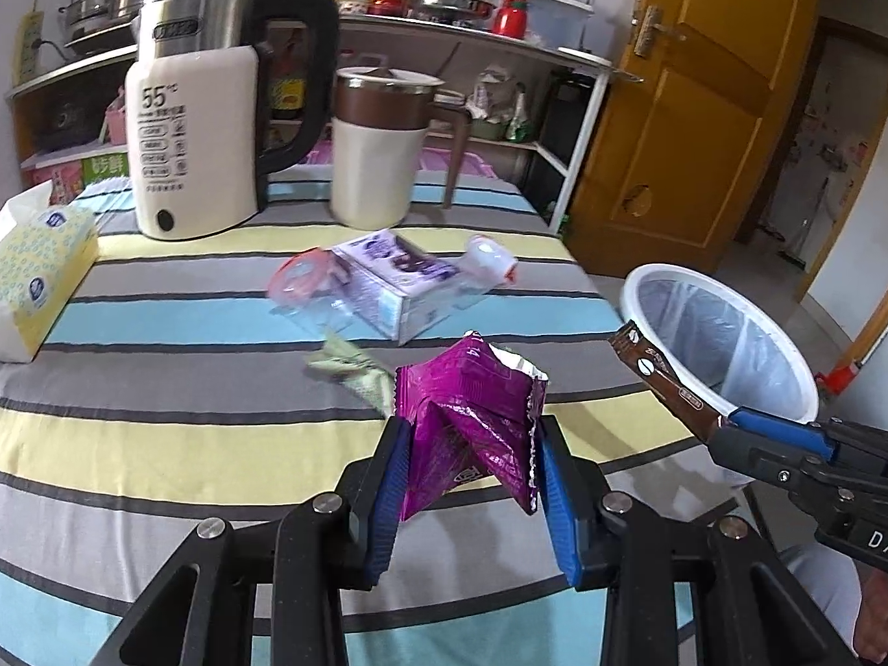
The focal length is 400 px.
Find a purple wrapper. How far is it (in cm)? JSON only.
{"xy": [473, 408], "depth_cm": 10.6}
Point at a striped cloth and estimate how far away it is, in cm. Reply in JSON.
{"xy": [170, 402], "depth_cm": 16.4}
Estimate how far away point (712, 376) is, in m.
0.447
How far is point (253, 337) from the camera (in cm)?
21.5
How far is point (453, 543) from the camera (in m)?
0.152
